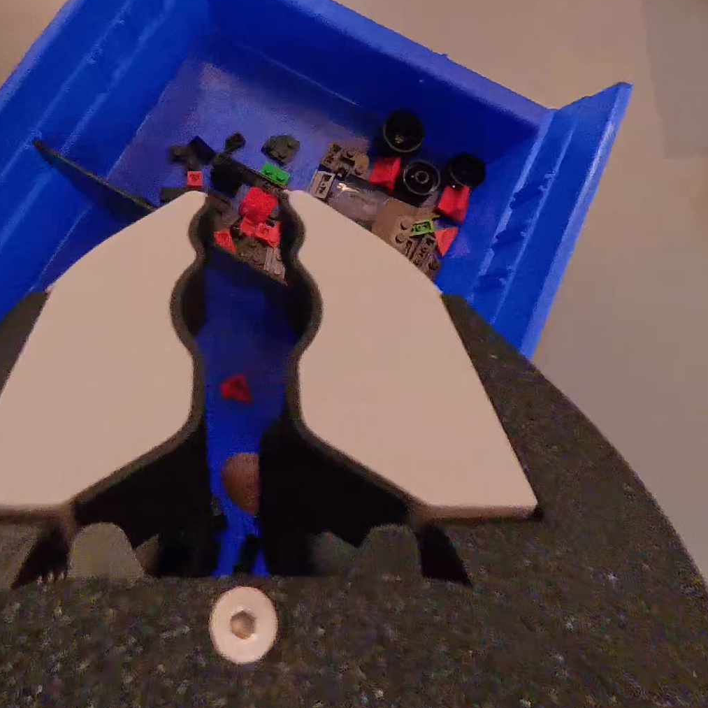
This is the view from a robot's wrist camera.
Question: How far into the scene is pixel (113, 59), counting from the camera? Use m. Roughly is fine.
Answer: About 0.22 metres from the camera.

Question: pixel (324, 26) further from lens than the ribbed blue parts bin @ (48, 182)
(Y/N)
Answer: Y

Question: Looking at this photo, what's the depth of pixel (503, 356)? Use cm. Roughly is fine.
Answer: 9 centimetres or so.

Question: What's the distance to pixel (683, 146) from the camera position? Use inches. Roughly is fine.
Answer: About 14 inches.

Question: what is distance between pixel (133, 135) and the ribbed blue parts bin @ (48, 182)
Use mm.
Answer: Straight line: 72 millimetres.

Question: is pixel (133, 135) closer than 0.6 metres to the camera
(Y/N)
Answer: Y

